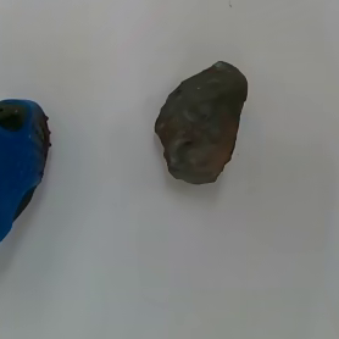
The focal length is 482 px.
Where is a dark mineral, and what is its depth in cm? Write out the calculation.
Location: (199, 125)
Endpoints: (183, 180), (211, 66)
Span in pixels = sqrt((211 - 183)**2 + (180 - 66)**2) = 117 px
True span ~ 2.8 cm
Depth = focal length * true span / span in pixels = 482 * 2.8 / 117 = 11.5 cm
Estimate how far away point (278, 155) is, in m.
0.127
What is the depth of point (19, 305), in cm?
11.0
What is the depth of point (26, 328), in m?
0.110
